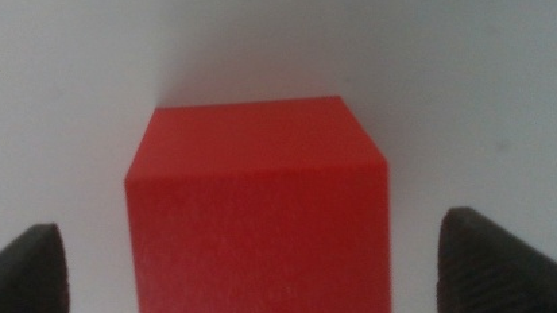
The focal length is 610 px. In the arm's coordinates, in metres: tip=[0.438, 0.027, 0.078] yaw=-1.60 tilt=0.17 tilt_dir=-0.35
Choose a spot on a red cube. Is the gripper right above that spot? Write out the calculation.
Red cube: at (258, 217)
Spot straight below the gripper: (257, 267)
Error right in the picture ~ 0.000 m
Error up in the picture ~ 0.013 m
Picture right, in the arm's axes = (cos(yaw), sin(yaw)) = (cos(-1.60), sin(-1.60)) = (-0.029, -1.000)
Picture up, in the arm's axes = (-sin(yaw), cos(yaw)) = (1.000, -0.029)
Move = error right * picture right + error up * picture up = 0.000 * (-0.029, -1.000) + 0.013 * (1.000, -0.029) = (0.013, 0.000) m
Target = tip + move = (0.438, 0.027) + (0.013, 0.000) = (0.451, 0.027) m
Distance to move = sqrt(0.013**2 + 0.000**2) = 0.013 m
Lined up (within 0.02 m)? 0.013 < 0.02, so yes
